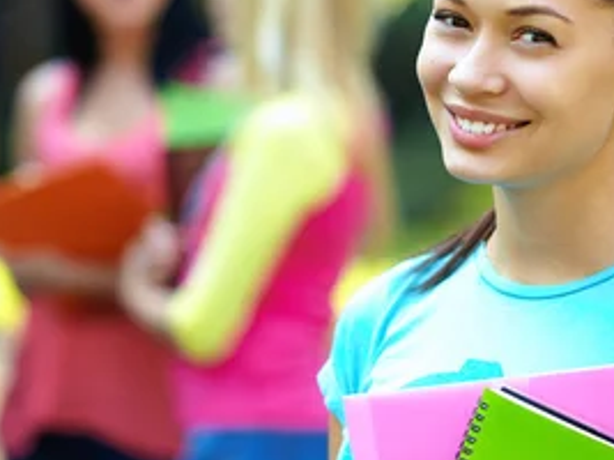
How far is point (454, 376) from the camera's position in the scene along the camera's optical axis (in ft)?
7.04

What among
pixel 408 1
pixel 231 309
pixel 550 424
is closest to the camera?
pixel 550 424

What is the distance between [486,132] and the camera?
6.71 ft

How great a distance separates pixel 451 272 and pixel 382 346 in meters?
0.10

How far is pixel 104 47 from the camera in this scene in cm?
469

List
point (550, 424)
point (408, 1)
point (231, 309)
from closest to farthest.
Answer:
1. point (550, 424)
2. point (231, 309)
3. point (408, 1)

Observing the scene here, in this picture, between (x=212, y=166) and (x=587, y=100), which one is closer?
(x=587, y=100)

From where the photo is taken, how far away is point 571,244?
212cm

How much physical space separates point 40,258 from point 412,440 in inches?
93.3

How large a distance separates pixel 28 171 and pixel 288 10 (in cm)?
73

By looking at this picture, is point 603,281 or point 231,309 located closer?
point 603,281

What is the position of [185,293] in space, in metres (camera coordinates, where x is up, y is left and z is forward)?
(-0.11, 0.21, 3.90)

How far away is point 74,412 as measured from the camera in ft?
14.3

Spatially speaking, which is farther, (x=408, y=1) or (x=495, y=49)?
(x=408, y=1)

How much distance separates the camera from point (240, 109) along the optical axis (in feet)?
13.4

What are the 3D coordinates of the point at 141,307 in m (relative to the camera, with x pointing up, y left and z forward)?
(-0.14, 0.30, 4.12)

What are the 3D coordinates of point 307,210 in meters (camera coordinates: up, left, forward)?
(0.03, 0.00, 3.88)

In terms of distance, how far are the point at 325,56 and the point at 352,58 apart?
7 centimetres

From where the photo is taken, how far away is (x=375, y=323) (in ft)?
7.57

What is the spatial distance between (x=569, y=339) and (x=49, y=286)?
2401 millimetres

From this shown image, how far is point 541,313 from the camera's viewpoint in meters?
2.12

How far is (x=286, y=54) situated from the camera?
406 cm

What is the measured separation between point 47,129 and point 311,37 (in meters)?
0.74
